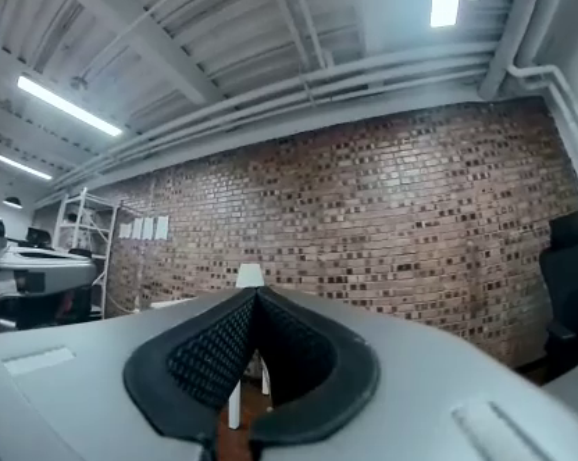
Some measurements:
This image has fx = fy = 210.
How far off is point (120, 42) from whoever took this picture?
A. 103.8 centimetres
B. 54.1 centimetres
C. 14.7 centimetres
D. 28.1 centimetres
A. 103.8 centimetres
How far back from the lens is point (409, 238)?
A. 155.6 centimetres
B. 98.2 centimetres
A. 155.6 centimetres
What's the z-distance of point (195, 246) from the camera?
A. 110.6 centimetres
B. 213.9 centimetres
B. 213.9 centimetres
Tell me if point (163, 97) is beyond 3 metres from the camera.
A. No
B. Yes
A. No
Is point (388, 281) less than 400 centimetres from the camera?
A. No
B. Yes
B. Yes
